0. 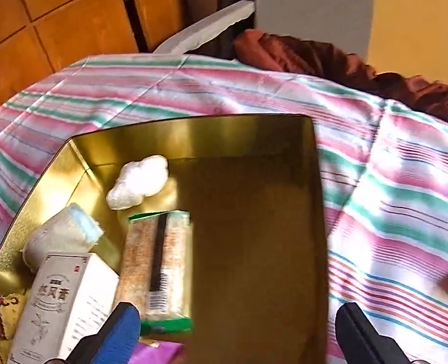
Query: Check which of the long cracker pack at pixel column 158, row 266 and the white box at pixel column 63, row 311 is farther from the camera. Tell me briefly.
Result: Looks like the long cracker pack.
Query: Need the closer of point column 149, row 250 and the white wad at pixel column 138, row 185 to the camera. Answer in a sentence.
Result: It's point column 149, row 250.
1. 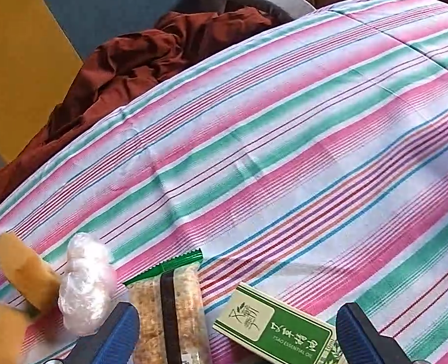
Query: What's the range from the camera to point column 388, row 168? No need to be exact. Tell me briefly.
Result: 205 mm.
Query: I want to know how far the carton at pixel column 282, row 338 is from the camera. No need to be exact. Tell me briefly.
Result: 132 mm.
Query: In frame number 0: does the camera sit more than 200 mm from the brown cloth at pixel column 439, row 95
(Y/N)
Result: Y
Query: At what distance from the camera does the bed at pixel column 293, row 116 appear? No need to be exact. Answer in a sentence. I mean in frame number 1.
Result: It's roughly 269 mm from the lens.
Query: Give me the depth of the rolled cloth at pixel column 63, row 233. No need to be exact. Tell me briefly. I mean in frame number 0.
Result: Close to 233 mm.
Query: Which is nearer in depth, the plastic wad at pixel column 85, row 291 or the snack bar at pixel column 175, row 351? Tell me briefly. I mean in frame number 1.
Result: The snack bar.
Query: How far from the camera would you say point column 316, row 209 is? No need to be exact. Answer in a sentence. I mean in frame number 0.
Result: I'd estimate 233 mm.
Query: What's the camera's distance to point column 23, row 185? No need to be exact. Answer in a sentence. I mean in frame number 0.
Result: Its depth is about 375 mm.
